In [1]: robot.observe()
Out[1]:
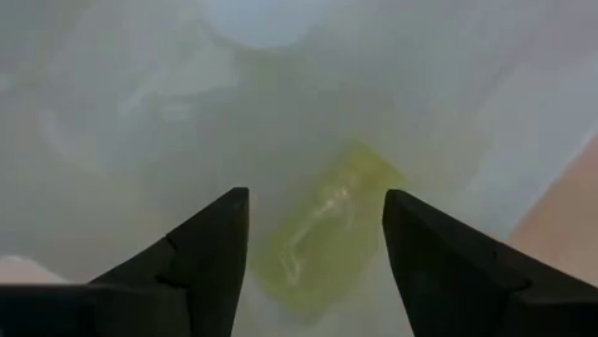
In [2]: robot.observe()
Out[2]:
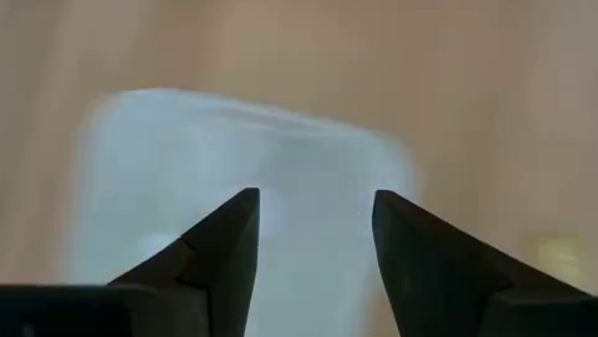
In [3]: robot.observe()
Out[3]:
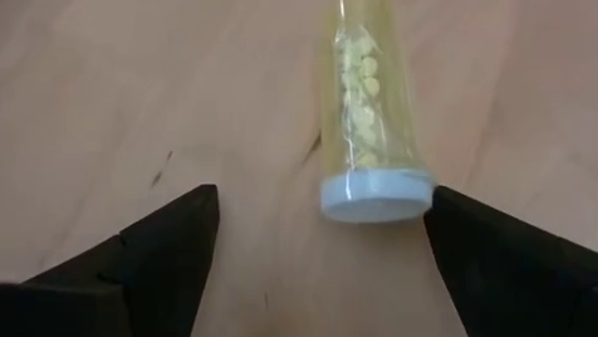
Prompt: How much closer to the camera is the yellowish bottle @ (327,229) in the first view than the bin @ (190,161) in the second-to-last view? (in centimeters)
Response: 9.7 centimeters

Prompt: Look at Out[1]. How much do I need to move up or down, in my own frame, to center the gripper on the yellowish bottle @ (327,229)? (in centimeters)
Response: down by 2.7 centimeters

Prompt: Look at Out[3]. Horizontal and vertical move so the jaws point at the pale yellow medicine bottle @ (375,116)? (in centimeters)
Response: right by 1.5 centimeters / up by 2.4 centimeters

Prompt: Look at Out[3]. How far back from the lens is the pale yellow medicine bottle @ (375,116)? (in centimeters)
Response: roughly 11.0 centimeters

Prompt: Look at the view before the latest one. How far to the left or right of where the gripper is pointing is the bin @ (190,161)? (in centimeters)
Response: left by 6.6 centimeters

